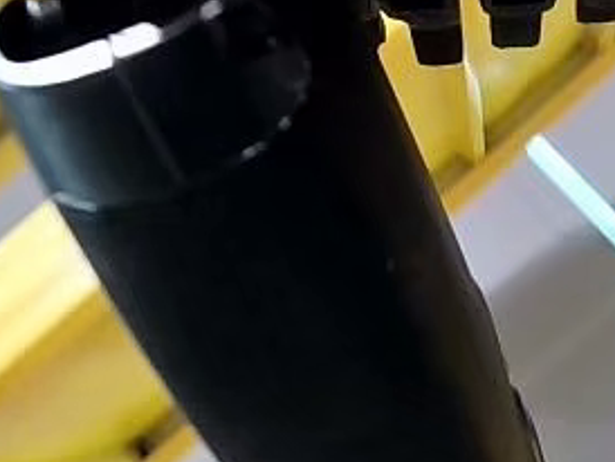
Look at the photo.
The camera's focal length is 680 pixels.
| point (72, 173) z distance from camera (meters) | 0.057 |
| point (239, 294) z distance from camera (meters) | 0.059 |
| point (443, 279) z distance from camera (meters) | 0.065 |
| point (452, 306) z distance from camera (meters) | 0.066 |
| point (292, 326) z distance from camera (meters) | 0.060 |
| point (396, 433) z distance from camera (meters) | 0.066 |
